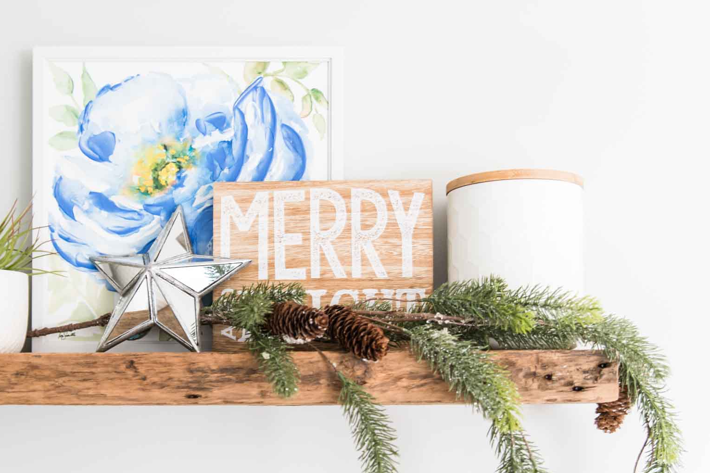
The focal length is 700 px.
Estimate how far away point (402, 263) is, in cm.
69.8
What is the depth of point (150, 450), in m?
0.741
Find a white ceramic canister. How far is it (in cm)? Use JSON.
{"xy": [517, 227], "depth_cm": 64.8}
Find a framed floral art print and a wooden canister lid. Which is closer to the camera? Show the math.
Framed floral art print: at (162, 154), depth: about 73.4 cm
Wooden canister lid: at (514, 176), depth: about 65.0 cm
Depths: 65.0 < 73.4
Closer to the camera: wooden canister lid
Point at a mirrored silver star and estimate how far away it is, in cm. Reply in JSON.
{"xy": [163, 286], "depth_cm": 66.6}
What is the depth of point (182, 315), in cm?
65.9
